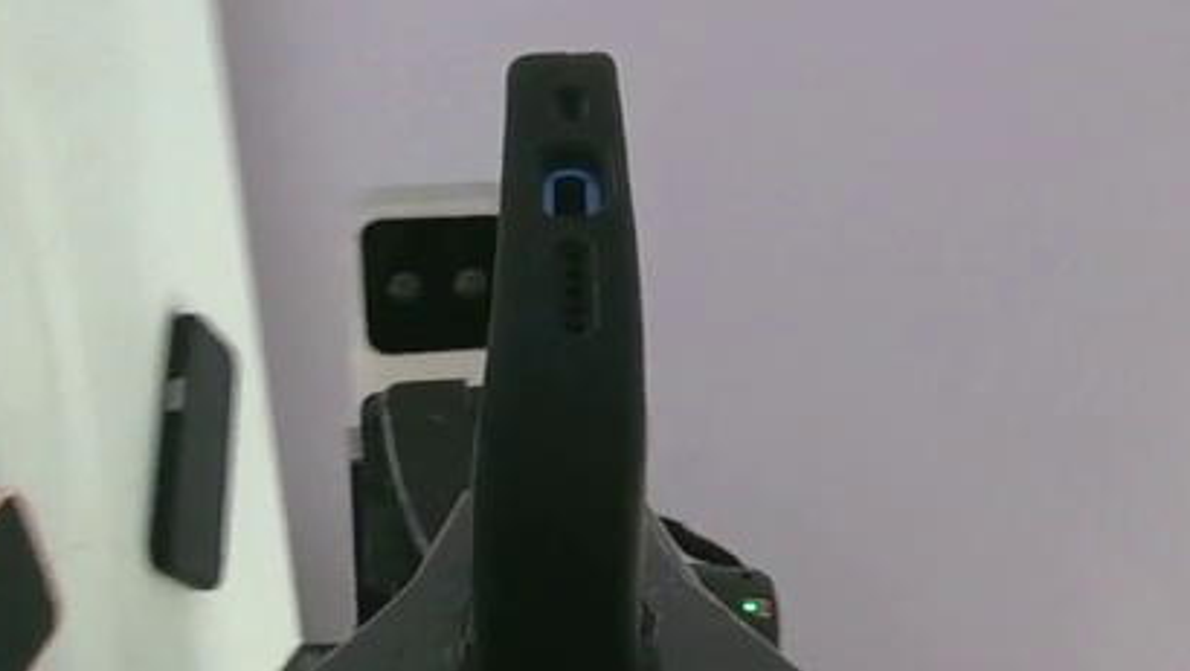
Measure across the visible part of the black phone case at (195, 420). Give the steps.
Real size ~ 15.5 cm
Edges: (185, 581), (202, 318)
Size in pixels = sqrt((202 - 185)**2 + (581 - 318)**2) = 264 px
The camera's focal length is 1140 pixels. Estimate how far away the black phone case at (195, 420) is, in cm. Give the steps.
Depth = focal length * real size / size in pixels = 1140 * 15.5 / 264 = 66.9 cm
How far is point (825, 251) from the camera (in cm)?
83.5
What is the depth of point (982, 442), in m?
0.856
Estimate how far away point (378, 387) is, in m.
0.317
